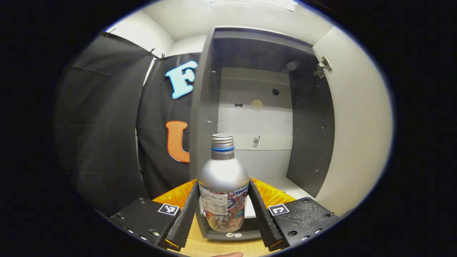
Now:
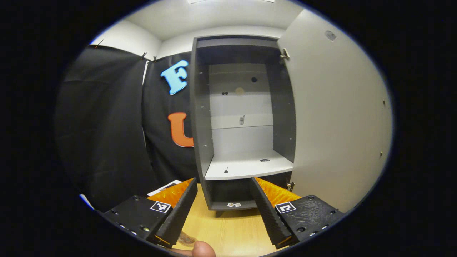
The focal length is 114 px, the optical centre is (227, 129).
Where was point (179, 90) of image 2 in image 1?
[183, 95]
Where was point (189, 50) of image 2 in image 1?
[200, 51]
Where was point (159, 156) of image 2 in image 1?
[151, 167]
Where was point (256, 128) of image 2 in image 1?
[272, 153]
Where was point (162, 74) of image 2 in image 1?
[168, 74]
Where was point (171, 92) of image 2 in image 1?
[174, 96]
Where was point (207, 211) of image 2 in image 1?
[202, 238]
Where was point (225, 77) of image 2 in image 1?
[240, 85]
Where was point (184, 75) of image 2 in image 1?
[191, 78]
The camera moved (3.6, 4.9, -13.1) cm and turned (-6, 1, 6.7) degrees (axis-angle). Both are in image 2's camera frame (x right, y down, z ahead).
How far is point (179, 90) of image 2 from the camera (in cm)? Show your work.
In image 1: (183, 95)
Lens distortion: too large to triangulate
Estimated depth ≈ 79.5 cm
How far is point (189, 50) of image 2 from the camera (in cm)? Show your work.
In image 1: (200, 51)
Lens distortion: too large to triangulate
Estimated depth ≈ 75.6 cm
